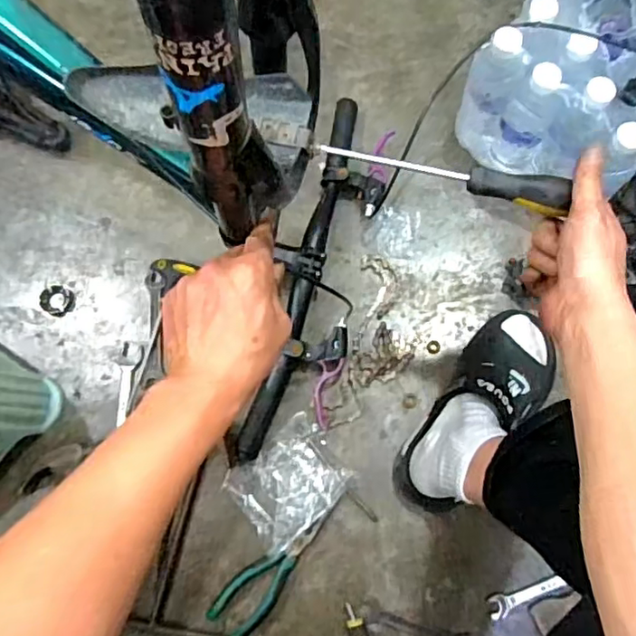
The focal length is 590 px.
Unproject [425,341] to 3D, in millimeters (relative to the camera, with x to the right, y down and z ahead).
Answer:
(149, 31, 795)

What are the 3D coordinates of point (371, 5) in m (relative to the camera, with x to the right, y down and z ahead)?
(0.088, -0.504, 0.925)

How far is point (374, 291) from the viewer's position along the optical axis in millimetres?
813

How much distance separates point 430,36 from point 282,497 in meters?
0.716

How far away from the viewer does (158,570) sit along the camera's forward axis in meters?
0.754

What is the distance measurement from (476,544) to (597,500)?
0.459m

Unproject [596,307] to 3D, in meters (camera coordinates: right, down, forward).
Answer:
(0.189, -0.008, 0.383)

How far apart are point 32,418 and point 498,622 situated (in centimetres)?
61.8

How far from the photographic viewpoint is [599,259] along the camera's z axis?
1.295ft

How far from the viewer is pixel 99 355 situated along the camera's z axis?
825 mm

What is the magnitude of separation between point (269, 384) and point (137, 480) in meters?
0.423

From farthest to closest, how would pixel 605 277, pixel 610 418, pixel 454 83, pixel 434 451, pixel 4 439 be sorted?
pixel 454 83
pixel 4 439
pixel 434 451
pixel 605 277
pixel 610 418

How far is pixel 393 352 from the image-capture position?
0.788 meters

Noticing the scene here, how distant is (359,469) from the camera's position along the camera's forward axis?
77.1cm

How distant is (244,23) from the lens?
1.353ft

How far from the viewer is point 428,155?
86.1 centimetres

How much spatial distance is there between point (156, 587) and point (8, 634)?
49.9 centimetres

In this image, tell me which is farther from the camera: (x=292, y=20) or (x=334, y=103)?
(x=334, y=103)

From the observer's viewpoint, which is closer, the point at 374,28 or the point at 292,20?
the point at 292,20

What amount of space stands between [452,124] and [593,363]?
1.912 feet

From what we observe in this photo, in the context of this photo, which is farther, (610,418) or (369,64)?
(369,64)

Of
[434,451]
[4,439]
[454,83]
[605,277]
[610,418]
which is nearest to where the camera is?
[610,418]

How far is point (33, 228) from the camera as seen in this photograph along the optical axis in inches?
34.62
